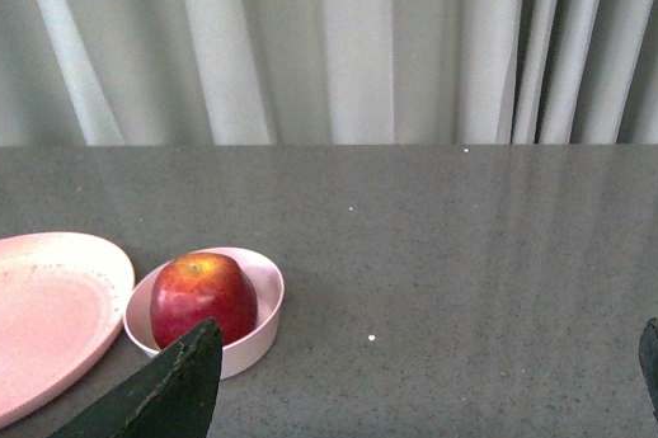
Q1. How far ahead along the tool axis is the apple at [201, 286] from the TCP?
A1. about 21.1 centimetres

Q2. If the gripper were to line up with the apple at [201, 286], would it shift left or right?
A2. left

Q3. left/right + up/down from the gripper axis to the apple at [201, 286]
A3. left 14.3 centimetres and down 15.2 centimetres

